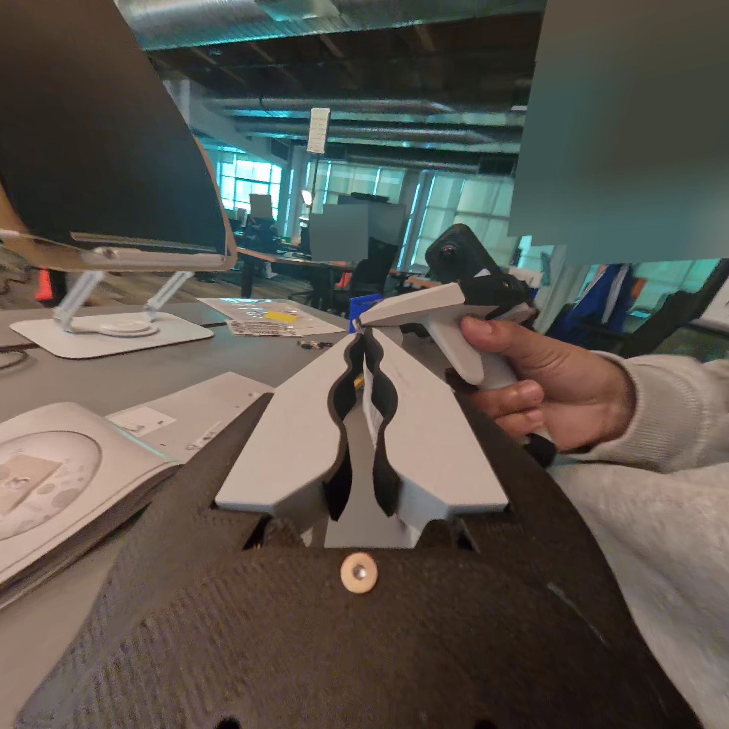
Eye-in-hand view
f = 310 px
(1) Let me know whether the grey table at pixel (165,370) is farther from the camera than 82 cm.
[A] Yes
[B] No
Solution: [B]
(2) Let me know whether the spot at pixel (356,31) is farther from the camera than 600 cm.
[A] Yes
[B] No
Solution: [B]
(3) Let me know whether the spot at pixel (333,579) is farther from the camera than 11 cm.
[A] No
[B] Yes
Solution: [A]
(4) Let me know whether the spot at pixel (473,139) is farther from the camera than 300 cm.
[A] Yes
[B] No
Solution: [A]
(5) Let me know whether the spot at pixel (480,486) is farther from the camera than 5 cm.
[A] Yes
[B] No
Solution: [A]
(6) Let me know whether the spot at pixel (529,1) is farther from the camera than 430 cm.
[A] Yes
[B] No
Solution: [B]
